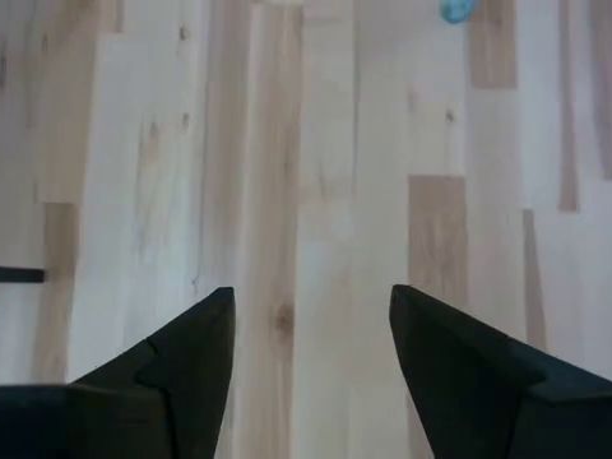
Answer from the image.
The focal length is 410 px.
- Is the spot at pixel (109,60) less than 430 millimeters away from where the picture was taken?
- Yes
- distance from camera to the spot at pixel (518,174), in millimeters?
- 342 millimeters, roughly.
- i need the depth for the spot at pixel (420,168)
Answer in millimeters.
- The spot at pixel (420,168) sits about 339 millimeters away.
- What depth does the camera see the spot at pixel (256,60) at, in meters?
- It's roughly 0.345 meters from the lens.
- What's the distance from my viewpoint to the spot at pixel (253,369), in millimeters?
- I'd estimate 313 millimeters.
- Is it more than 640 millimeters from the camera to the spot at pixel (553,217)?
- No
